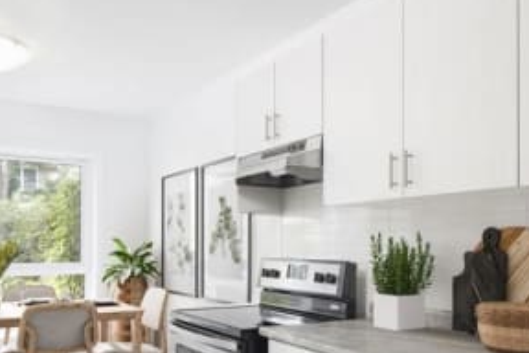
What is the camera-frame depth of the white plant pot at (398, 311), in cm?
229.3
